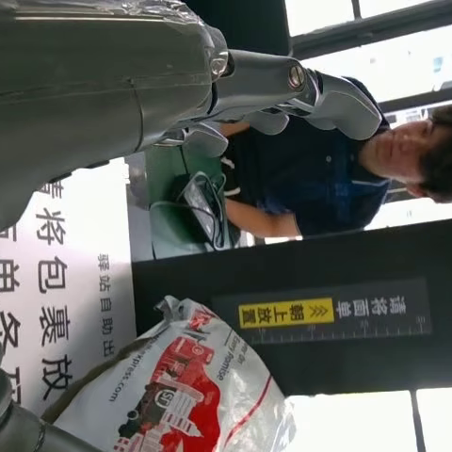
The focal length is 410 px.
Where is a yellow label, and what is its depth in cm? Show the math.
Position in the image: (300, 311)
Endpoints: (239, 317), (332, 309)
Size in the image = sqrt((332 - 239)^2 + (317 - 309)^2) = 93 px
Actual size ≈ 8.9 cm
Distance from the camera = focal length * actual size / size in the image = 410 * 8.9 / 93 = 39.2 cm
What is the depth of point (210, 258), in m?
0.403
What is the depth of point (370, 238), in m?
0.362
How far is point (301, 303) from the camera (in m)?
0.374
